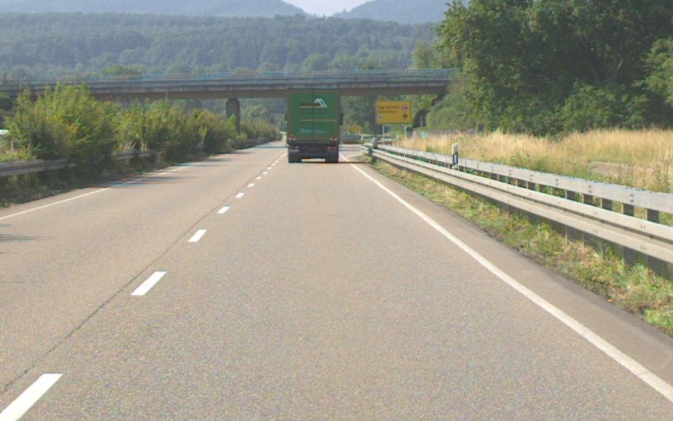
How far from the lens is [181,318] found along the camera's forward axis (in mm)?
20827

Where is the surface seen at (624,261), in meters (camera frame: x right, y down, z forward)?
(3.29, 0.58, 29.75)

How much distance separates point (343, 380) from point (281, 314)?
212 inches

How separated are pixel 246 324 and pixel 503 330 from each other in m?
2.01

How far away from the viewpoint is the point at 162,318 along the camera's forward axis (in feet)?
68.3

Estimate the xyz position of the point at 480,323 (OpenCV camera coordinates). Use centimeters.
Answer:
(113, 88, 2043)

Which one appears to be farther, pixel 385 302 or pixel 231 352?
pixel 385 302

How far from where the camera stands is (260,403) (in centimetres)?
1451

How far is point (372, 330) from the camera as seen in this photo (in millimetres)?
19576

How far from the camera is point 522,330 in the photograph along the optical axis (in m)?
19.9

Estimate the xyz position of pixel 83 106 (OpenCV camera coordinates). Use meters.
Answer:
(-7.12, -2.89, 73.14)

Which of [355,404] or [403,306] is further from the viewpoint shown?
[403,306]

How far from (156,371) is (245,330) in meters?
3.14

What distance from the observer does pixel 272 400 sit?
14.7 m

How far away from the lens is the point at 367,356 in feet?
57.5

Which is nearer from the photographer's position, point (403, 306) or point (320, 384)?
point (320, 384)

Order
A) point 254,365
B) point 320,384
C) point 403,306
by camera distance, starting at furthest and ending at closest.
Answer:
point 403,306, point 254,365, point 320,384

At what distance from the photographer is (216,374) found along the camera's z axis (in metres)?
16.2

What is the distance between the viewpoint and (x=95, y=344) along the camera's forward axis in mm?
18283

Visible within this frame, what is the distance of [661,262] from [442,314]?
18.8 ft

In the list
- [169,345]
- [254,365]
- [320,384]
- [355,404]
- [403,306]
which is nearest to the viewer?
[355,404]

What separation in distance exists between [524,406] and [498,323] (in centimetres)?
600

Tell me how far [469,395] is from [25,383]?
104 inches
